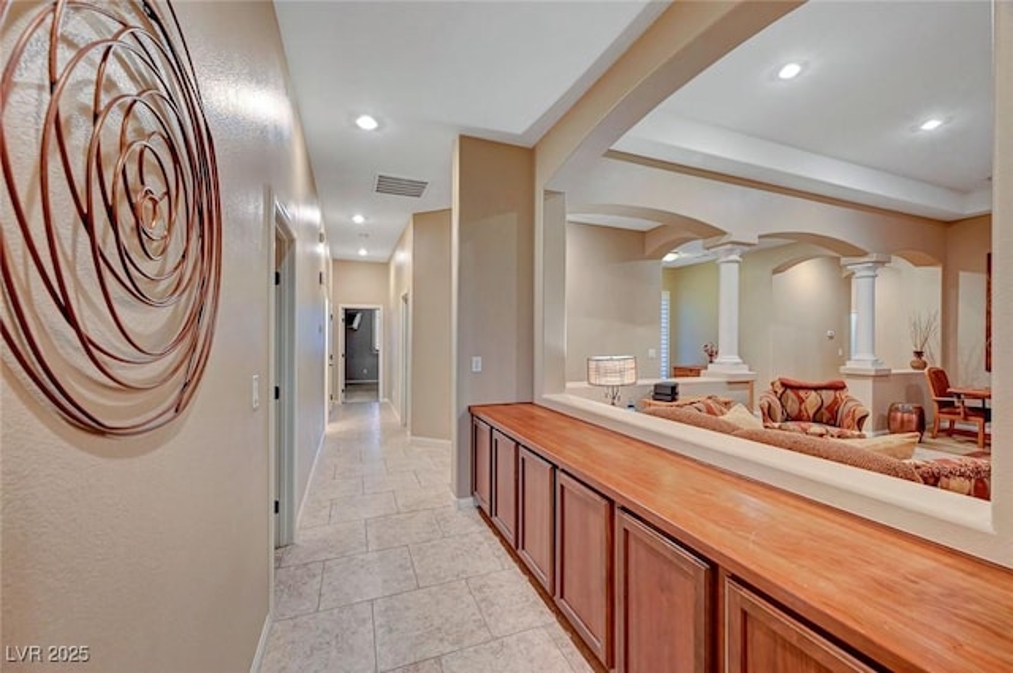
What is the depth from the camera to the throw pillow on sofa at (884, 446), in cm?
181.7
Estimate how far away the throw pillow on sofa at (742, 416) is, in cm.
285.7
